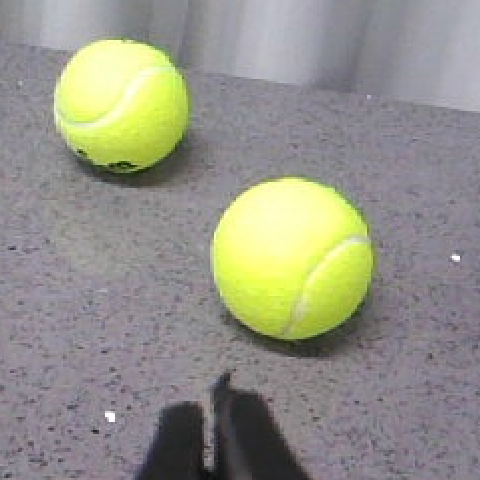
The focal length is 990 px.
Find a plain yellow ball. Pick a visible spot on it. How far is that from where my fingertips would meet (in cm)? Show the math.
Where the fingertips would meet: pixel (222, 473), depth: about 11.7 cm
Plain yellow ball: pixel (291, 243), depth: about 38.7 cm
Forward = object depth - fingertip depth = 38.7 - 11.7 = 27.0 cm
Right of the fingertips: about 3.4 cm
Down from the fingertips: about -1.5 cm
Straight-line distance = sqrt(forward^2 + right^2 + down^2) = sqrt(27.0^2 + 3.4^2 + (-1.5)^2) = 27.3 cm
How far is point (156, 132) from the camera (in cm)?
48.5
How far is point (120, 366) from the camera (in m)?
0.393
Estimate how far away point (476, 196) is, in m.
0.545
